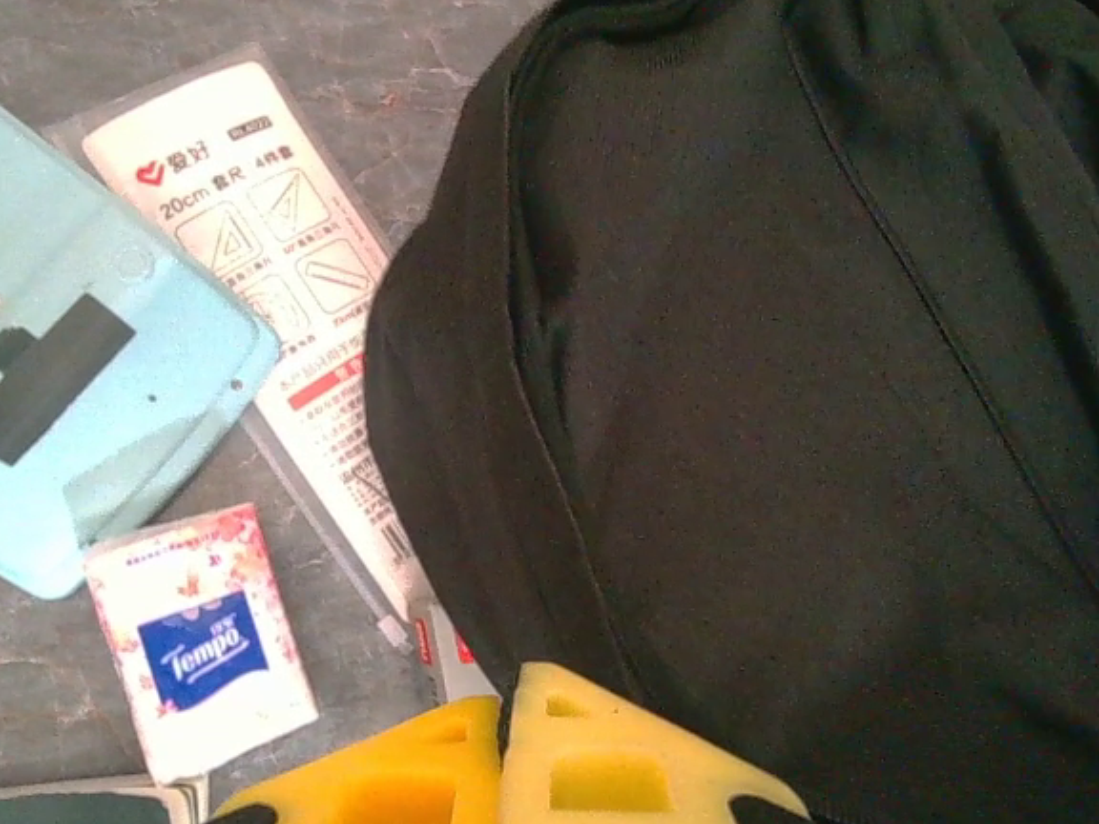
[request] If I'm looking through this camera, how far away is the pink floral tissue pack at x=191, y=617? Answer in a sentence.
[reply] The z-distance from the camera to the pink floral tissue pack at x=191, y=617 is 23.4 cm.
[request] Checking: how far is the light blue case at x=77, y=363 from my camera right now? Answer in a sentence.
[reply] The light blue case at x=77, y=363 appears at a camera distance of 23.0 cm.
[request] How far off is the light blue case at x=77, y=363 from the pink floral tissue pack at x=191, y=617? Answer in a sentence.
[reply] The pink floral tissue pack at x=191, y=617 and the light blue case at x=77, y=363 sit about 8.6 cm from each other.
